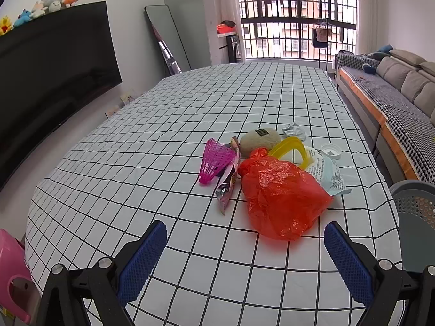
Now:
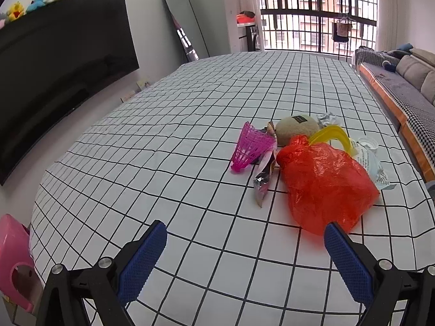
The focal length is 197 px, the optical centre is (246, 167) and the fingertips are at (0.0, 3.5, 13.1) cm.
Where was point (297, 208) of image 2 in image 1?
[251, 215]
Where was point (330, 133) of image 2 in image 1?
[290, 144]
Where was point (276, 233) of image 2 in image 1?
[237, 238]
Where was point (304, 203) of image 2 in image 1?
[255, 210]
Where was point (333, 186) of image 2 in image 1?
[277, 195]
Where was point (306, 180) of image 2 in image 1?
[256, 191]
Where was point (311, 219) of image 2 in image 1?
[264, 224]
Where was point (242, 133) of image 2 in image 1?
[206, 149]
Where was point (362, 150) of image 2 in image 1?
[318, 159]
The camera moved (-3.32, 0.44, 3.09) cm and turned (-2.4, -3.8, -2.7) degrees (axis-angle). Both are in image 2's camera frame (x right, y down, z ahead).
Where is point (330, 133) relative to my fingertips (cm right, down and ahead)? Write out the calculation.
In image 1: (290, 144)
Lens distortion: too large to triangulate
Depth by eye: about 27.0 cm
Right of the camera: about 12.5 cm
Down from the camera: about -5.1 cm
Offset = (right, down, depth) - fingertips = (12.5, -5.1, 27.0) - (0.0, 3.5, 13.1) = (12.5, -8.6, 13.9) cm
Between the fingers? no
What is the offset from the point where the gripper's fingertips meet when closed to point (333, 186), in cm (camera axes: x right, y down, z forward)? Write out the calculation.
In image 1: (277, 195)
Lens distortion: too large to triangulate
Depth by eye: about 15.9 cm
Right of the camera: about 7.6 cm
Down from the camera: about 1.6 cm
Offset = (right, down, depth) - fingertips = (7.6, 1.6, 15.9) - (0.0, 3.5, 13.1) = (7.6, -1.9, 2.8) cm
Between the fingers? no
